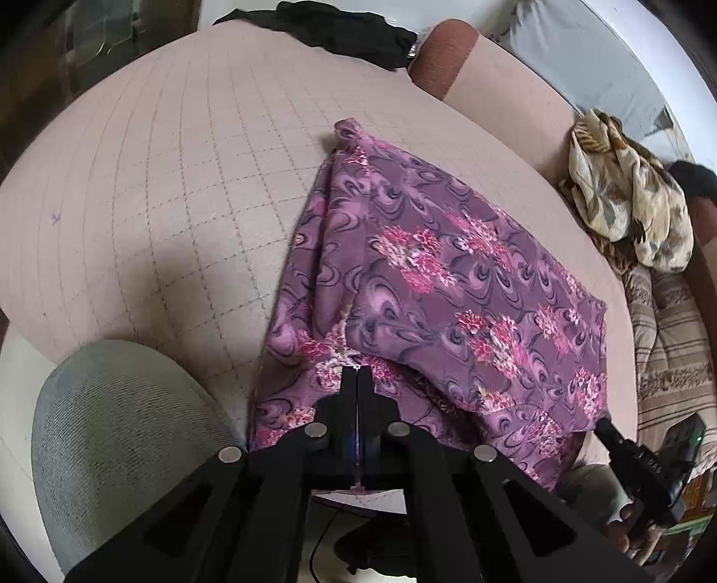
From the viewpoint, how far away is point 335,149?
266 millimetres

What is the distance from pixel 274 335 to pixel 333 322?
3.8 cm

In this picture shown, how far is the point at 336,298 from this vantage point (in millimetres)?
170

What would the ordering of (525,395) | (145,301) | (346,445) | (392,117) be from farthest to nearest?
(392,117) > (525,395) > (145,301) > (346,445)

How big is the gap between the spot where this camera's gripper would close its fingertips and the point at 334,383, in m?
0.050

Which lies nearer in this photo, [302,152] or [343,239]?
[343,239]

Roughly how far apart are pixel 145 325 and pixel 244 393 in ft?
0.275

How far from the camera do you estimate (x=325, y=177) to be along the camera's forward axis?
0.765ft

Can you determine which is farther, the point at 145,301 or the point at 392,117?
the point at 392,117

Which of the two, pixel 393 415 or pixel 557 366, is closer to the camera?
pixel 393 415

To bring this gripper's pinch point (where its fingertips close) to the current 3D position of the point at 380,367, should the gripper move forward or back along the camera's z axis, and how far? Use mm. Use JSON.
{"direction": "forward", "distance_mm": 58}

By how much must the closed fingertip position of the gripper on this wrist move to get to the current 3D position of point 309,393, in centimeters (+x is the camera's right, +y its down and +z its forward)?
(-2.9, 2.4, 3.6)

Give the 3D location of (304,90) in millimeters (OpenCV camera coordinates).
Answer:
(-74, -298, 304)

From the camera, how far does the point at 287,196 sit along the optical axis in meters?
0.219

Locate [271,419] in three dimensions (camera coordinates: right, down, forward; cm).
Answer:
(-5.2, 7.3, 15.3)

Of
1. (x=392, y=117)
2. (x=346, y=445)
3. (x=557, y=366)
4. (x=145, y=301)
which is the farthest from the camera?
(x=392, y=117)

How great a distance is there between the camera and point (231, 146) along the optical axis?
221 mm

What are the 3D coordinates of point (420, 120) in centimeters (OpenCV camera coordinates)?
(10.4, -29.4, 37.4)

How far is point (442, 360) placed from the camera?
0.516 ft

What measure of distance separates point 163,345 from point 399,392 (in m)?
0.165

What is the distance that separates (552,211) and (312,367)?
555mm

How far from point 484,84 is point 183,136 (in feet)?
2.025

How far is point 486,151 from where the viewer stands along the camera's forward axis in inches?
16.79

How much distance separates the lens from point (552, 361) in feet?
0.685

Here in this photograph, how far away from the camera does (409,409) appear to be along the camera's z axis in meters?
0.185

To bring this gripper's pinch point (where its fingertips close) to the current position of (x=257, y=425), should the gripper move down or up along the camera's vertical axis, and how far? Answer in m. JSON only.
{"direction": "down", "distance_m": 0.042}

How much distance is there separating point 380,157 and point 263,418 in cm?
24.3
